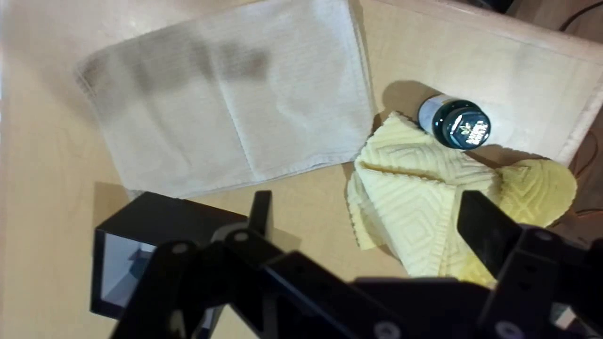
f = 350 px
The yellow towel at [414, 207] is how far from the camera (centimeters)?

37.5 centimeters.

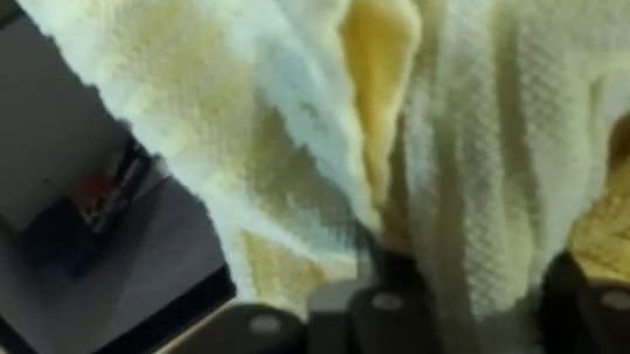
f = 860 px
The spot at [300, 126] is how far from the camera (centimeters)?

14.4 centimeters.

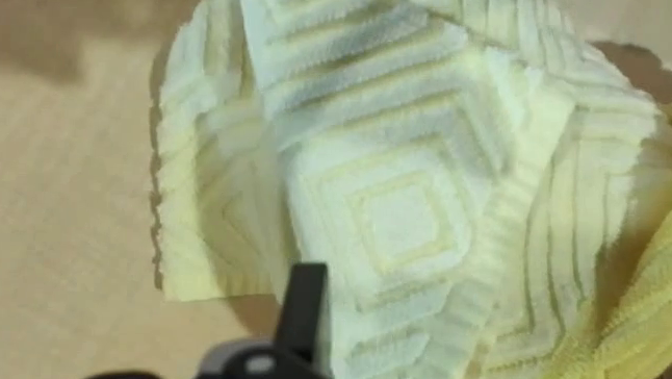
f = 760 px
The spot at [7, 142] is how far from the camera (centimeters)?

27.6 centimeters.

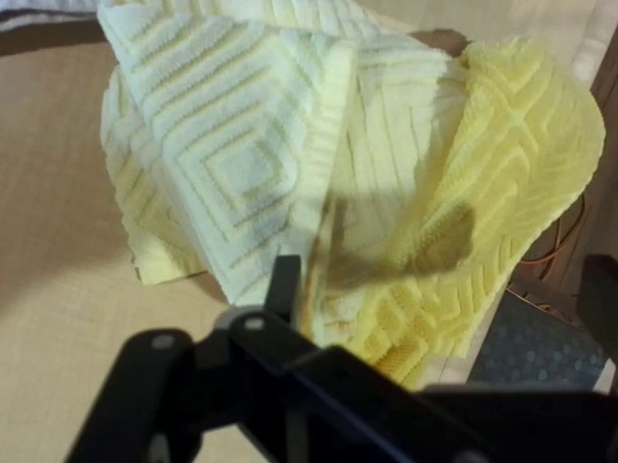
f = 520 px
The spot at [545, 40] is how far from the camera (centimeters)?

28.9 centimeters.

